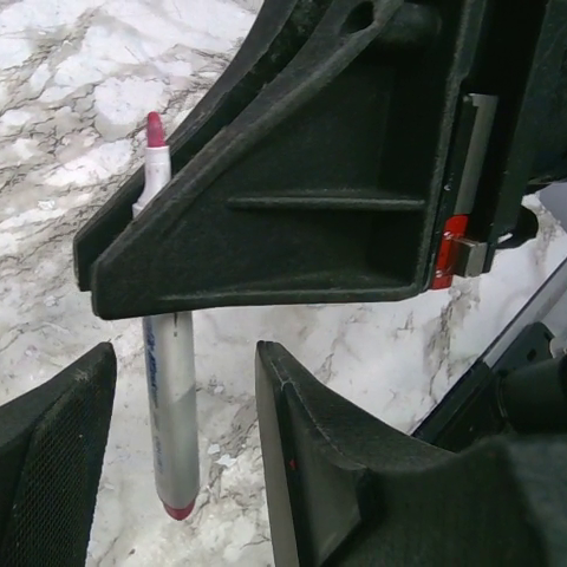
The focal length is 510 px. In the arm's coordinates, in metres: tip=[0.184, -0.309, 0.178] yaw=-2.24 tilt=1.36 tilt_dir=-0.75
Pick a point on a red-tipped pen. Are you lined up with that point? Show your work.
Red-tipped pen: pixel (169, 402)
Going straight down, the gripper lands at: (185, 353)
Error right in the picture: about -0.008 m
Error up in the picture: about -0.018 m
Picture right, in the arm's axes = (cos(yaw), sin(yaw)) = (cos(-2.24), sin(-2.24)) = (-0.620, -0.784)
Picture up, in the arm's axes = (-sin(yaw), cos(yaw)) = (0.784, -0.620)
Move = error right * picture right + error up * picture up = -0.008 * (-0.620, -0.784) + (-0.018) * (0.784, -0.620) = (-0.009, 0.017) m
Target = tip + move = (0.184, -0.309) + (-0.009, 0.017) = (0.175, -0.292) m
Length of the move = sqrt((-0.009)^2 + 0.017^2) = 0.019 m
Lined up (within 0.02 m)? 0.019 < 0.02, so yes
